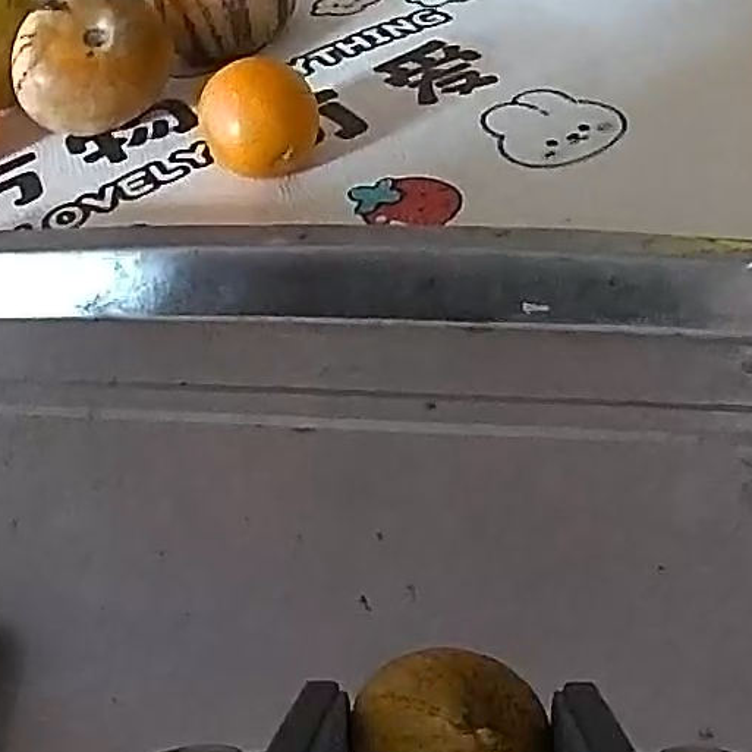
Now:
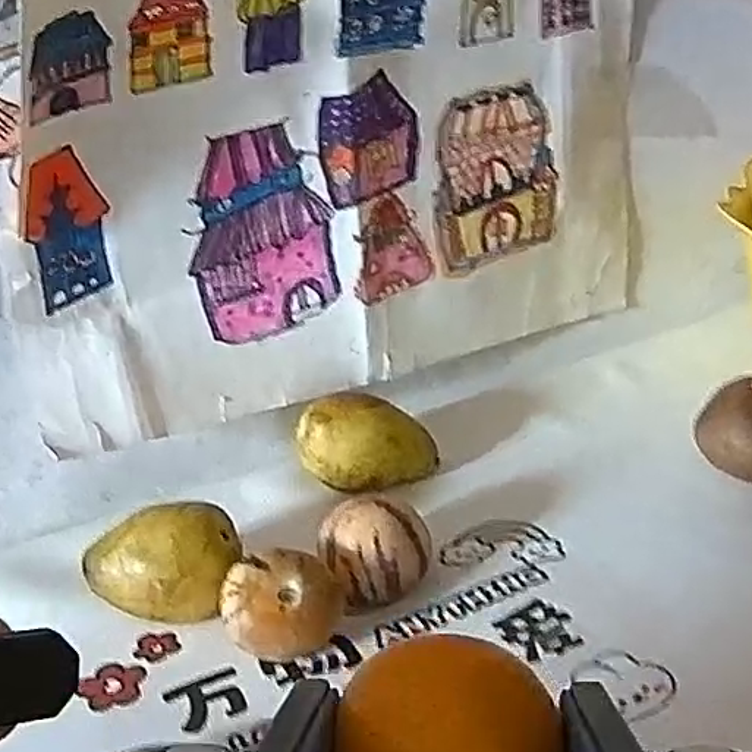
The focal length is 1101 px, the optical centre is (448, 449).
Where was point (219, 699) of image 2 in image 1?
[8, 189]
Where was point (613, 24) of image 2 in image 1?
out of view
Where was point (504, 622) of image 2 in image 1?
[392, 64]
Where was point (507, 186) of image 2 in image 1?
out of view
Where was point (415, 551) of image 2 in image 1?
out of view
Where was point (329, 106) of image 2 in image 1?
out of view
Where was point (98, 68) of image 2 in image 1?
out of view
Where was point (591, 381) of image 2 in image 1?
out of view
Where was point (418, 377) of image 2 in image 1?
out of view
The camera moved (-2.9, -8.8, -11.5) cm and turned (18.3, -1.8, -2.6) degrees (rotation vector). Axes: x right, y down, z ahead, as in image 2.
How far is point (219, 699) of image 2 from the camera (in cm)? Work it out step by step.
Match in image 1: (8, 189)
Lens distortion: too large to triangulate
Estimated depth ≈ 44.6 cm
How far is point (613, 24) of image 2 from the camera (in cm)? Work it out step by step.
Match in image 1: out of view, so can't triangulate
Estimated depth ≈ 60.5 cm
